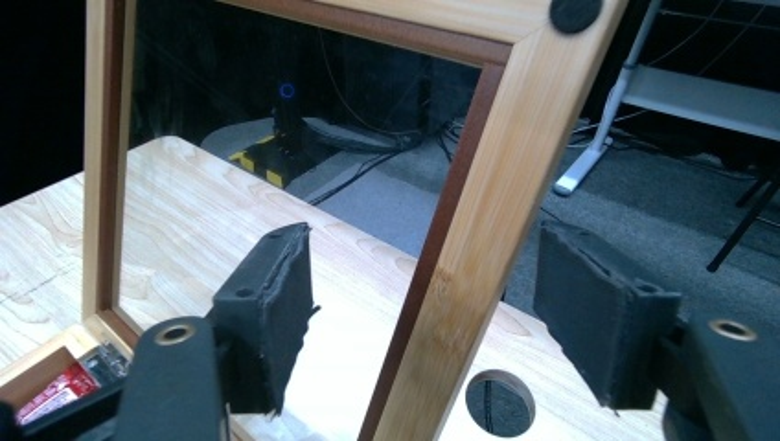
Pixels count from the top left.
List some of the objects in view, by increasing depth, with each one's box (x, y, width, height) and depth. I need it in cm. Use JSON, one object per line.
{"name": "red packet", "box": [17, 362, 82, 62], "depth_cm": 24.0}
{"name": "white metal desk", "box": [554, 0, 226, 197], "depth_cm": 138.0}

